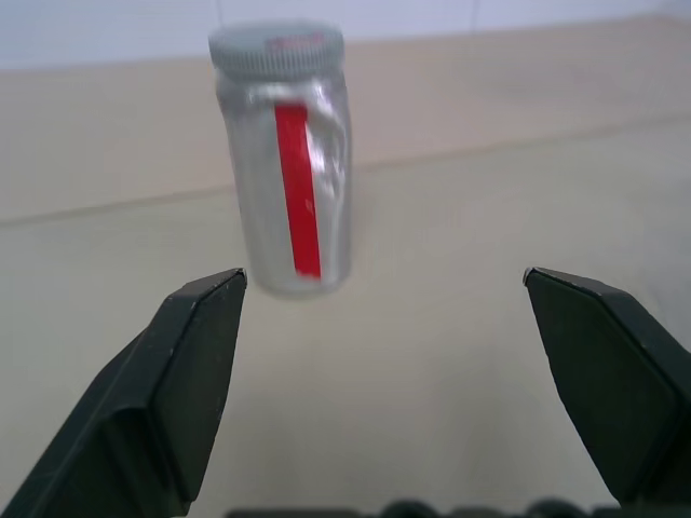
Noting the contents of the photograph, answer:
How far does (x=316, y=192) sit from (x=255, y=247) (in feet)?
0.14

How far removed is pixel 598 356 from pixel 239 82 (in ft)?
0.48

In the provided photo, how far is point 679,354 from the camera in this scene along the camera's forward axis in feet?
0.21

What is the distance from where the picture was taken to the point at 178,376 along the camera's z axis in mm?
64

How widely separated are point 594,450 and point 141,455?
0.249ft

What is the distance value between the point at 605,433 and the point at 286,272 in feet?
0.51

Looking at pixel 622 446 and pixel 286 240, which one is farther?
pixel 286 240

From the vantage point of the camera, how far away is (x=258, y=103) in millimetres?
162

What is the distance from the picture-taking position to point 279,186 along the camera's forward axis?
0.18 m

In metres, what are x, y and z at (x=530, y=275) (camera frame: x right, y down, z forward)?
(0.043, 0.004, 0.099)

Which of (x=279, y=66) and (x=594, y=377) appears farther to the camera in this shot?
(x=279, y=66)

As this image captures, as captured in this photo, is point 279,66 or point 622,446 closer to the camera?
point 622,446

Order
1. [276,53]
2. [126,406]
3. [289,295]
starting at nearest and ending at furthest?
[126,406] → [276,53] → [289,295]

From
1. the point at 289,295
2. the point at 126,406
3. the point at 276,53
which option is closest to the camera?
the point at 126,406

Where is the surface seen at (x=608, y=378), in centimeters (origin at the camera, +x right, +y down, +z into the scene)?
(4.5, 2.0, 7.2)

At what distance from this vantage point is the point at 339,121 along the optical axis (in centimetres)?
17.9

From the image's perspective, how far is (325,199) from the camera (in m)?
0.19

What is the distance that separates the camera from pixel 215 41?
162mm

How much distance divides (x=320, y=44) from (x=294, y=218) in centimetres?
7.2

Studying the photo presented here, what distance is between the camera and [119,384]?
6.0cm

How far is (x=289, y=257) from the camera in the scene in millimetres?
204

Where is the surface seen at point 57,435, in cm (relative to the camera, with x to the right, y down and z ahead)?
(-3.9, 2.4, 5.6)
